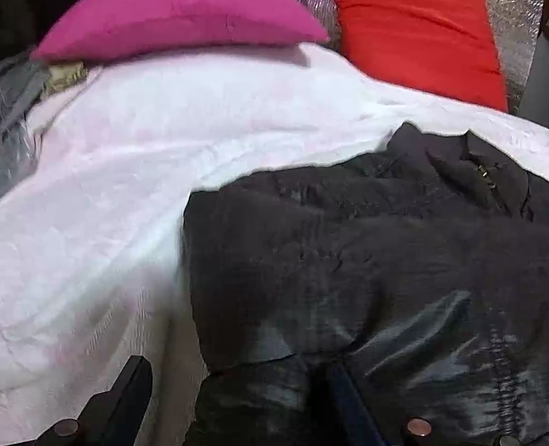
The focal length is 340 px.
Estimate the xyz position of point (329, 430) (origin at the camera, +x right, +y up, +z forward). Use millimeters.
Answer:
(20, -69, 97)

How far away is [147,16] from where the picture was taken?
0.347 meters

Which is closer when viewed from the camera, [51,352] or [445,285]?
[445,285]

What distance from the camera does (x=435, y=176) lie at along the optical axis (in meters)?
0.261

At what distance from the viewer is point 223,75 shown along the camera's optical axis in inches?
15.58

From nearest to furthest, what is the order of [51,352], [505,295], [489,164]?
[505,295]
[51,352]
[489,164]

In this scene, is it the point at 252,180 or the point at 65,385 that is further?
the point at 252,180

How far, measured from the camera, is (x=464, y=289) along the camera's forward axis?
0.433 ft

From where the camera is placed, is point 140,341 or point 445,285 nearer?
point 445,285

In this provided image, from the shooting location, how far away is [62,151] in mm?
397

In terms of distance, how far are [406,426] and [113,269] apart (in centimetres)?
19.7

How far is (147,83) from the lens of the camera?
0.394 metres

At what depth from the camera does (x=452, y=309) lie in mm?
123

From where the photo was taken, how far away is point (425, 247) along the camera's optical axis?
0.156m

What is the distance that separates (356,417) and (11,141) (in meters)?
0.485

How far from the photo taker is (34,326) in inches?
6.73

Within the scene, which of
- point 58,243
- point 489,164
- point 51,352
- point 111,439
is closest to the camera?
point 111,439

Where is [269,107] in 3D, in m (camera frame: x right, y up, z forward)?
(-0.004, 0.139, 0.389)

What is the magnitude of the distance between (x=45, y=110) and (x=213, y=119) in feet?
0.810

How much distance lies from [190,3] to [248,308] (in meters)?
0.390

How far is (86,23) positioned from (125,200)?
28.7cm

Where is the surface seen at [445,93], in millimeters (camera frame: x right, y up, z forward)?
(332, 261, 558)

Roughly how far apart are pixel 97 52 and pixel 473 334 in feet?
1.632
